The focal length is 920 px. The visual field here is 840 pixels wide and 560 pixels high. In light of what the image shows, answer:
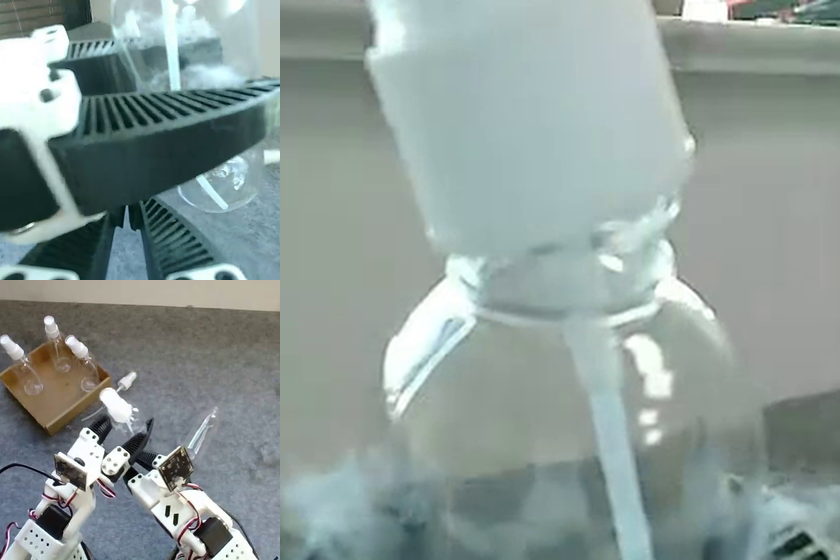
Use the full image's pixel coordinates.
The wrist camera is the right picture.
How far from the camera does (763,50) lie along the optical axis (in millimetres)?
562

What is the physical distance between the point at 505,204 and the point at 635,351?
0.021 m

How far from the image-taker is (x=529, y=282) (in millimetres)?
98

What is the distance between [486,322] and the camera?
0.102m

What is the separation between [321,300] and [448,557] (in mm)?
373

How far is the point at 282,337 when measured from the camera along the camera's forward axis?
457mm

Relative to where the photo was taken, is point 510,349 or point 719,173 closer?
point 510,349

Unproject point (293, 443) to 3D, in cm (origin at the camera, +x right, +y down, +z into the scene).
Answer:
(-14.2, 8.6, 47.6)

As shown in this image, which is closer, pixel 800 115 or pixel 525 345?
pixel 525 345

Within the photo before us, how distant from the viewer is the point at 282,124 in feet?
1.414

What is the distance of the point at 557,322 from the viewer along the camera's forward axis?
3.91 inches

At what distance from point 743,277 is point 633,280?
1.737ft

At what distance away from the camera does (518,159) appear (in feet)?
0.310

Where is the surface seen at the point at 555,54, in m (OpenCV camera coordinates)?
(0.000, -0.022, 0.093)

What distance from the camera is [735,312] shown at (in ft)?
2.037

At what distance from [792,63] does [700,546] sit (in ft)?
1.691

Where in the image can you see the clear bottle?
(514, 457)

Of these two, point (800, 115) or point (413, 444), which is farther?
point (800, 115)
